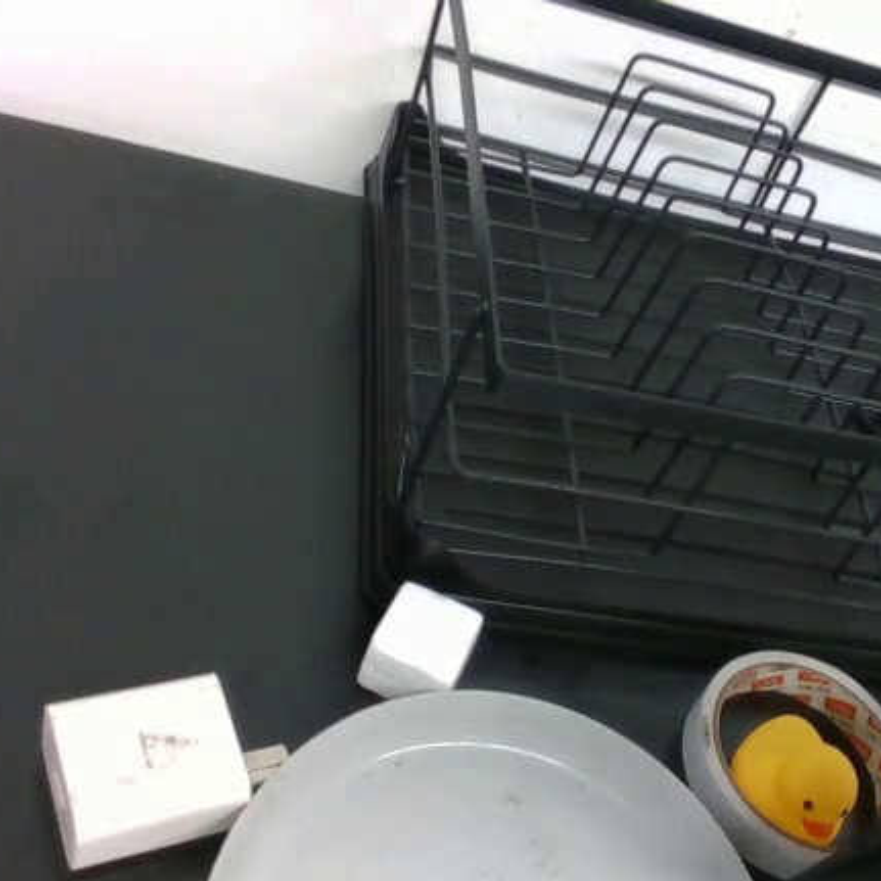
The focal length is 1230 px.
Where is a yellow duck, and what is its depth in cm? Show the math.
Location: (800, 781)
Opposite edges: (748, 736), (843, 820)
Size in the image = √((843 - 748)² + (820 - 736)²) = 127 px
Physical size ≈ 4.9 cm
Distance from the camera = focal length × physical size / size in the image = 1230 × 4.9 / 127 = 47.5 cm
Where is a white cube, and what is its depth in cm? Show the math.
Location: (426, 634)
Opposite edges: (395, 696), (445, 597)
Size in the image = √((445 - 395)² + (696 - 597)²) = 111 px
Physical size ≈ 4.0 cm
Distance from the camera = focal length × physical size / size in the image = 1230 × 4.0 / 111 = 44.3 cm
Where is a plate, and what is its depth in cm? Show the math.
Location: (489, 837)
Opposite edges: (229, 836), (722, 836)
Size in the image = 722 - 229 = 493 px
Physical size ≈ 17.5 cm
Distance from the camera = focal length × physical size / size in the image = 1230 × 17.5 / 493 = 43.7 cm
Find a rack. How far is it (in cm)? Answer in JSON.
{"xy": [718, 413], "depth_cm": 42.4}
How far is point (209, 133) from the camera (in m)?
0.684
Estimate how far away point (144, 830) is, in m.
0.377
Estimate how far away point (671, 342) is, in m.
0.665
